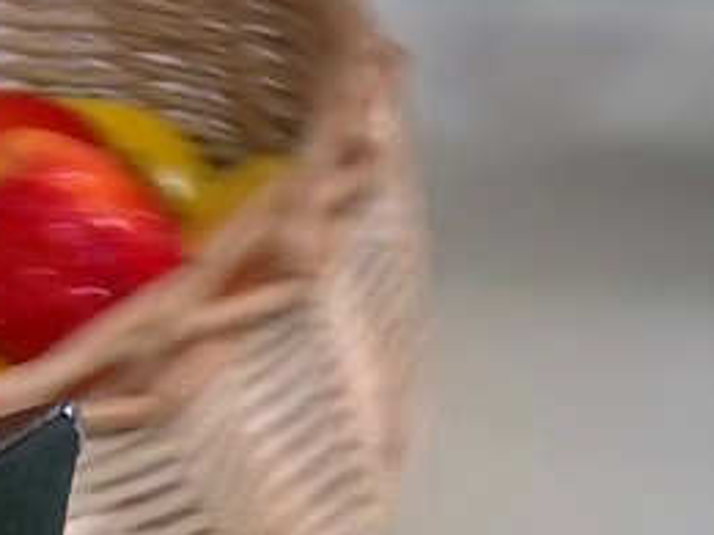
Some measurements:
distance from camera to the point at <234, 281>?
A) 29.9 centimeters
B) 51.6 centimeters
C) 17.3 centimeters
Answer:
C)
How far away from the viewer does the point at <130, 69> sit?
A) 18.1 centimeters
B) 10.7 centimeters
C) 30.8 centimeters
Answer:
C)
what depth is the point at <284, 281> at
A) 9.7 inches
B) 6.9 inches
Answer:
B)
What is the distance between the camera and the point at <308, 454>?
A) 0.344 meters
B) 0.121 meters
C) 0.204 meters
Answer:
C)
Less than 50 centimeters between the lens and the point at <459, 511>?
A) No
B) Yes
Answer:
B)
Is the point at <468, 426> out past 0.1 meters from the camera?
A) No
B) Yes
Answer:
B)
